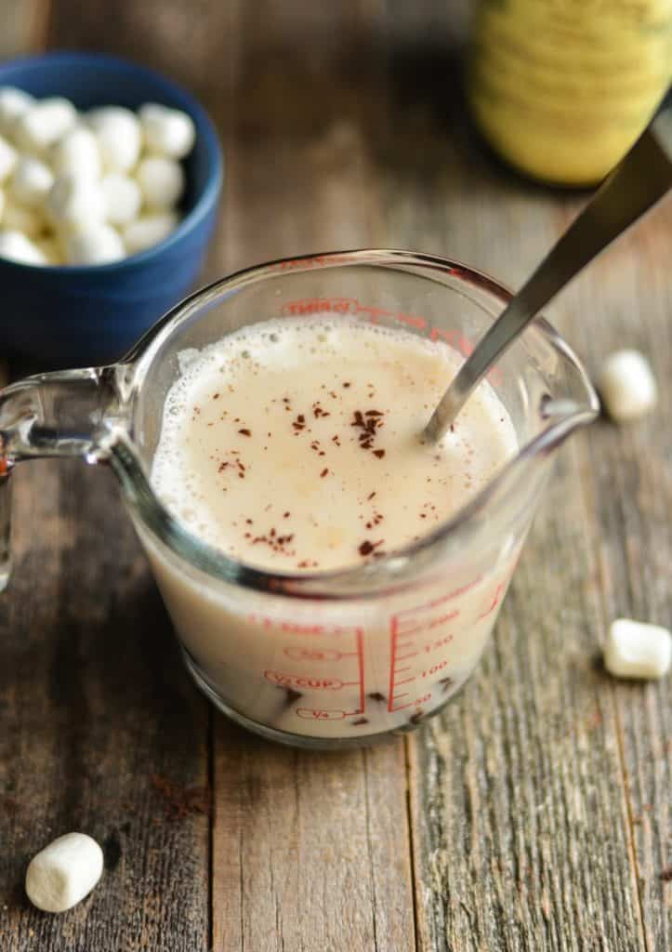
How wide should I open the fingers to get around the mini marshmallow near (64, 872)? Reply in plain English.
The mini marshmallow near (64, 872): about 0.5 inches.
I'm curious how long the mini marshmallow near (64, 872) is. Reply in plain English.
Roughly 0.7 inches.
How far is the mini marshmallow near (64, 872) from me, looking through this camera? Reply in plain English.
Its depth is about 15.1 inches.
